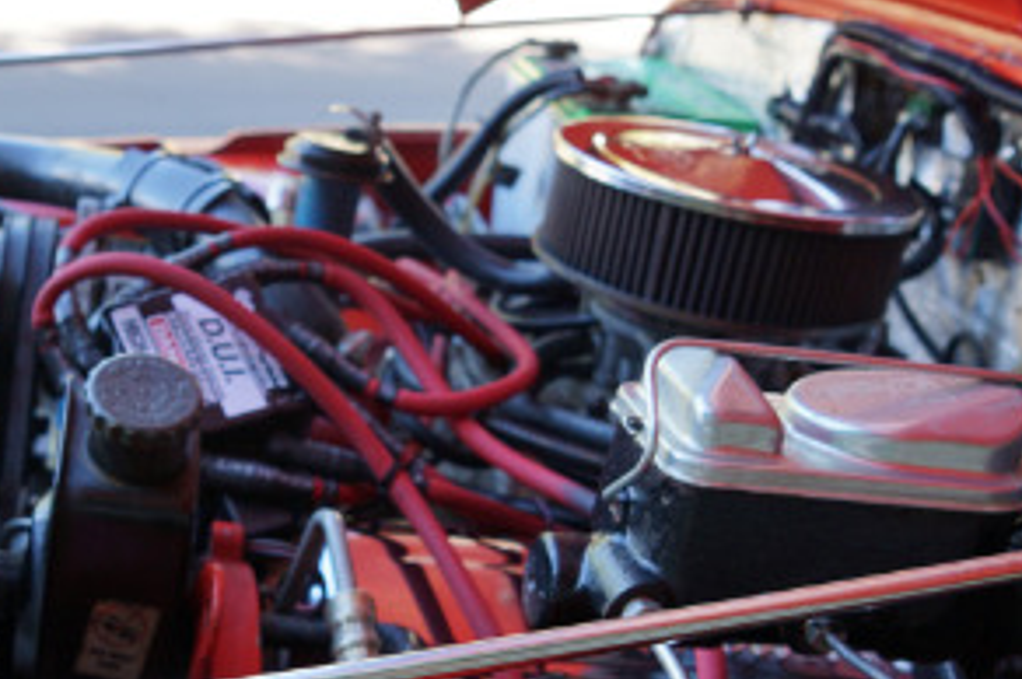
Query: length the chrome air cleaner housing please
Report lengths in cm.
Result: 19.8
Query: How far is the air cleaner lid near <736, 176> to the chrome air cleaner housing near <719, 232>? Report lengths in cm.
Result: 6.8
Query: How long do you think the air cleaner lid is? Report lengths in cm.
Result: 20.9
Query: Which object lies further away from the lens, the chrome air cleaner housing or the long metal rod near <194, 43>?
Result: long metal rod
